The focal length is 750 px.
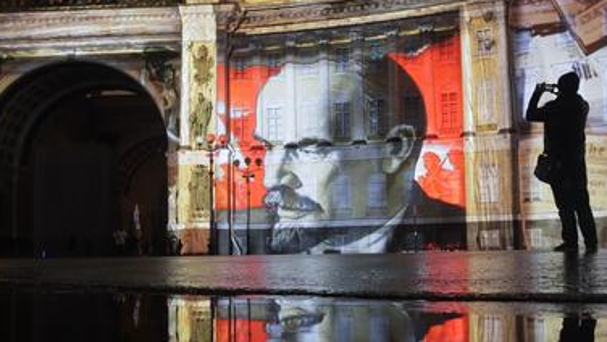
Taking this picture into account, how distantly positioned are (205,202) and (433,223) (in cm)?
681

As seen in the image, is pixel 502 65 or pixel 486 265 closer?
pixel 486 265

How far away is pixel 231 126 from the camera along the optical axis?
23751mm

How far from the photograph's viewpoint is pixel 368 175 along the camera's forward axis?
2293cm

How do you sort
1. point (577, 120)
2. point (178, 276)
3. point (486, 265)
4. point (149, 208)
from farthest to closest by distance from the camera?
point (149, 208)
point (577, 120)
point (486, 265)
point (178, 276)

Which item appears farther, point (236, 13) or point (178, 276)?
point (236, 13)

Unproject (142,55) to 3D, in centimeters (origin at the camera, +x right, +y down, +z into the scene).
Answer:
(-524, -377, 2431)

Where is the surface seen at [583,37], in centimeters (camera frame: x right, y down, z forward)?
(763, -364, 2181)

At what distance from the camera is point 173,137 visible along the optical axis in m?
23.9

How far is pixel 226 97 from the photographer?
78.4ft

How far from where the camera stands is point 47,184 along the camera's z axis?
2867cm

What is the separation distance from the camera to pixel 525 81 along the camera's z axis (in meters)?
22.3

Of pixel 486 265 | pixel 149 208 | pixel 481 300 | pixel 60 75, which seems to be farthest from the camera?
pixel 149 208

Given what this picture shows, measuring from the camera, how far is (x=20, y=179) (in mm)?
27659

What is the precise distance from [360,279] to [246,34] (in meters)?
20.4

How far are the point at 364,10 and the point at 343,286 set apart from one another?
20411 mm

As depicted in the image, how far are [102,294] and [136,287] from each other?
1.40 ft

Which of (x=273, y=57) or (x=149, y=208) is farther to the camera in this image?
(x=149, y=208)

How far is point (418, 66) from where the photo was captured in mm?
22951

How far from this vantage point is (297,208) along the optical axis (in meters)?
23.1

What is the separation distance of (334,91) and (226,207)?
4890 millimetres

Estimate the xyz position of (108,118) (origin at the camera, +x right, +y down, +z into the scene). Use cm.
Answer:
(-847, -230, 3227)

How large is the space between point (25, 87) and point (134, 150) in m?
7.92
